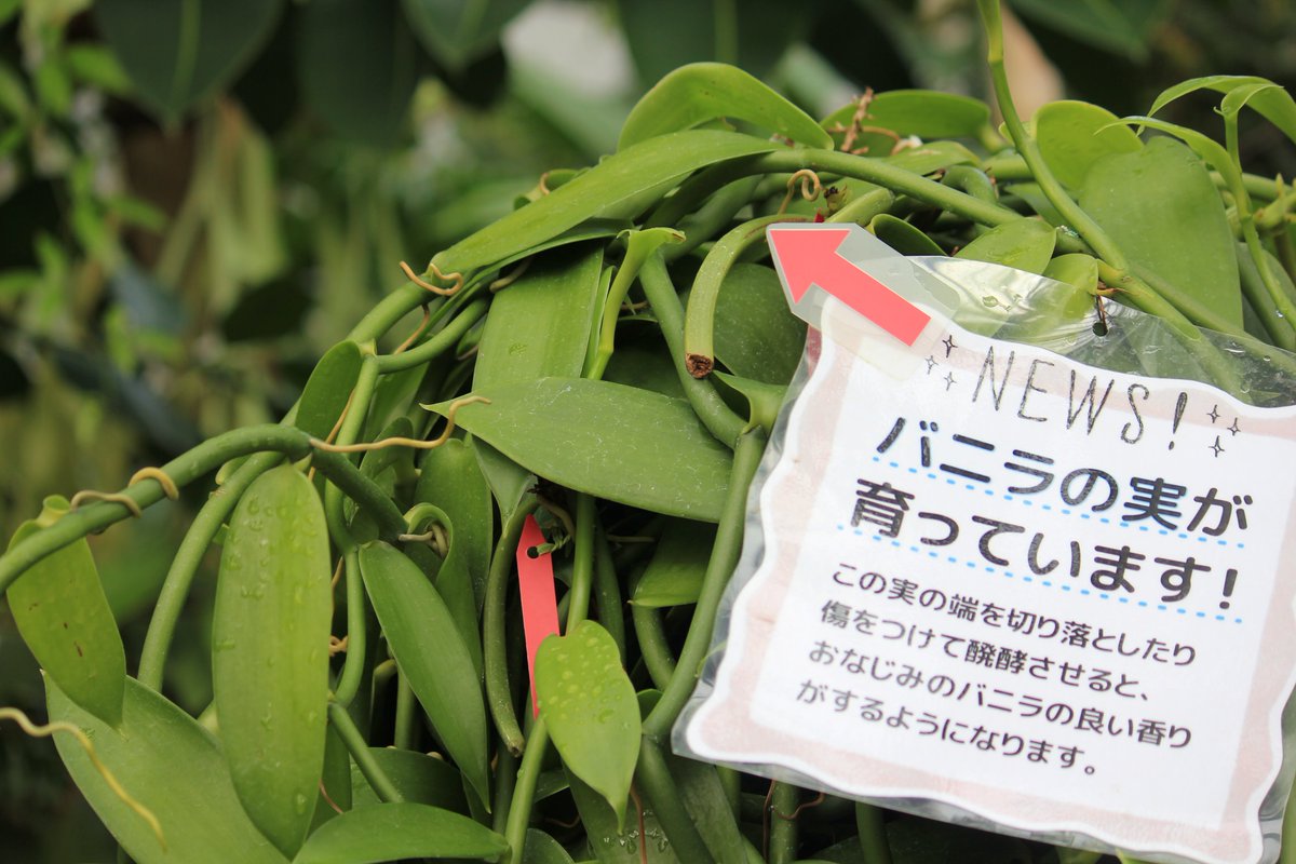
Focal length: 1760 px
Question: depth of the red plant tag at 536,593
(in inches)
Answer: 23.4 in

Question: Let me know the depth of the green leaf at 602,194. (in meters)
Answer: 0.633 m

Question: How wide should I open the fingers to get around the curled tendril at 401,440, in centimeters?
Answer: 0.3 cm

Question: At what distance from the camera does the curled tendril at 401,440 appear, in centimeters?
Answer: 58.5 cm

